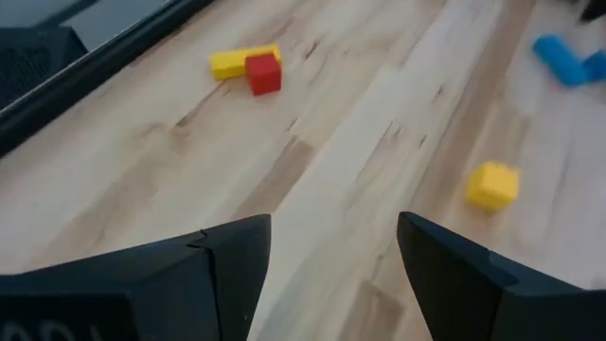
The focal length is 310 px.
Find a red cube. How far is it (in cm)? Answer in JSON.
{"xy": [263, 69], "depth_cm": 30.5}
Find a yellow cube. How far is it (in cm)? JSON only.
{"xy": [493, 185], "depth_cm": 26.7}
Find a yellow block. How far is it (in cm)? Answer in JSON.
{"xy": [228, 67], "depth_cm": 32.0}
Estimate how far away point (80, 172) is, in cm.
26.7
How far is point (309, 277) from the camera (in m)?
0.246
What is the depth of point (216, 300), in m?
0.062
